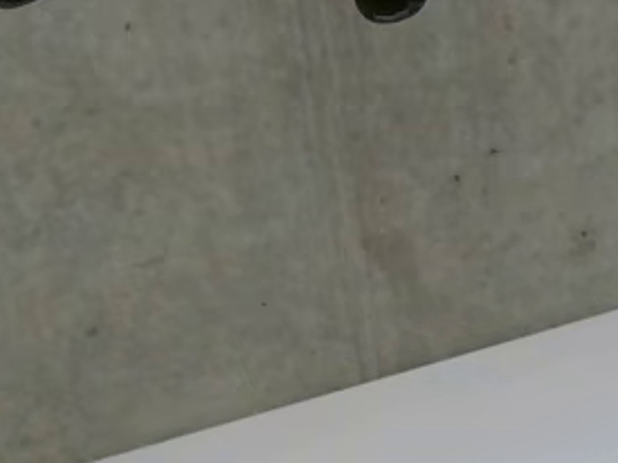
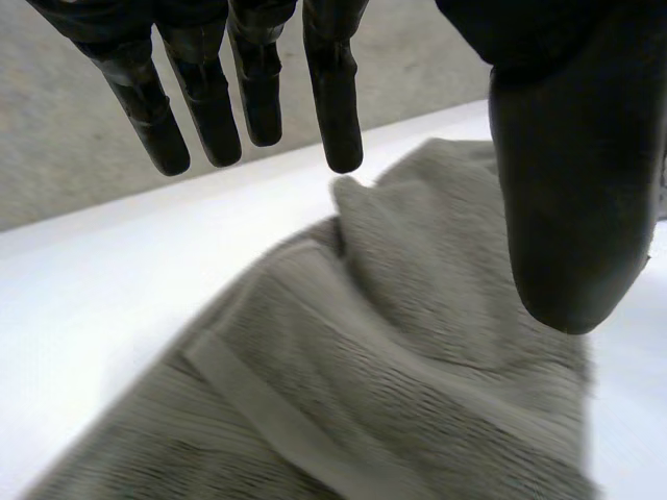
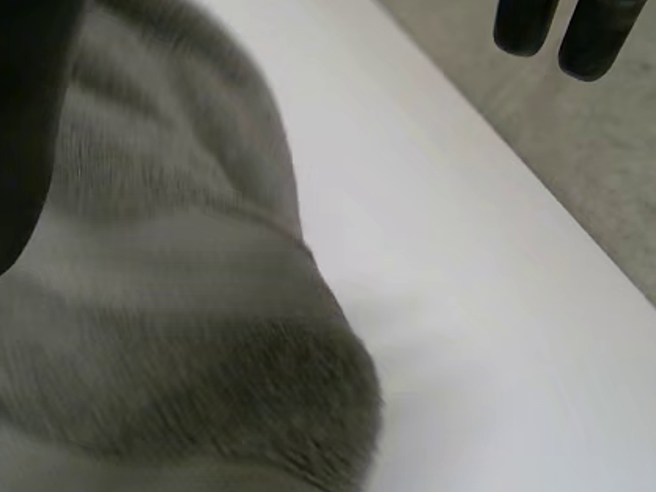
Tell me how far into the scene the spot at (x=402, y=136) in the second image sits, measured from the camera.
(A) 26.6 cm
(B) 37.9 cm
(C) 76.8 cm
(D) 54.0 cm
C
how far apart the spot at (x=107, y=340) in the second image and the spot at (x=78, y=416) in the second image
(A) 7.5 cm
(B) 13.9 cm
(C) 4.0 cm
A
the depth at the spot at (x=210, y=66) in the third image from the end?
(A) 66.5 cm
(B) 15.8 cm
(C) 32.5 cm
A
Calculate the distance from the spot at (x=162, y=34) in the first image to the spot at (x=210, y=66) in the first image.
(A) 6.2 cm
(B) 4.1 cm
B
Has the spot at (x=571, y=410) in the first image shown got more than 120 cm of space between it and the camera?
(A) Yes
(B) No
B
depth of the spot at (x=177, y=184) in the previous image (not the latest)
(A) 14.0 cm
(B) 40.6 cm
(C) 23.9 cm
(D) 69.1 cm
D
